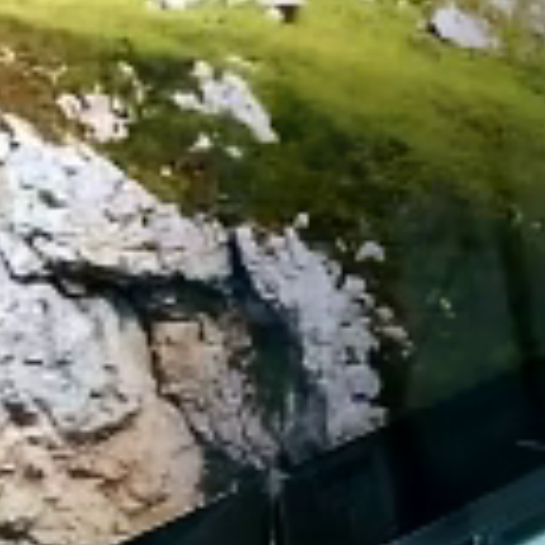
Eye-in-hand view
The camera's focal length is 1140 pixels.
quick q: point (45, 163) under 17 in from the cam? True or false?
true
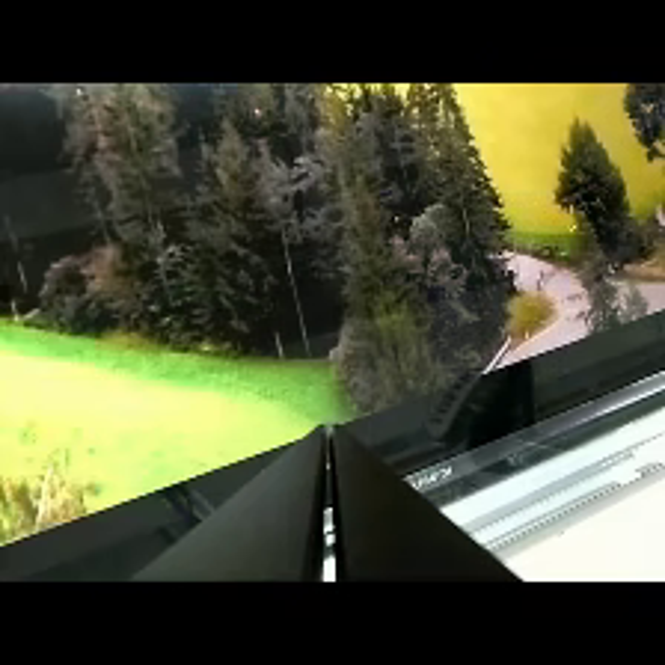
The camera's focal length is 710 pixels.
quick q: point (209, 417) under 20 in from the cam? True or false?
true
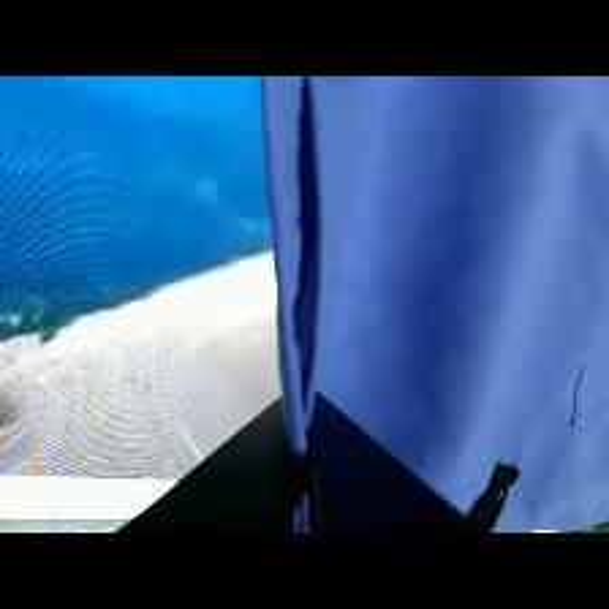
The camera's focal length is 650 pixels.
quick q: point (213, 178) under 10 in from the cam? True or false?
true
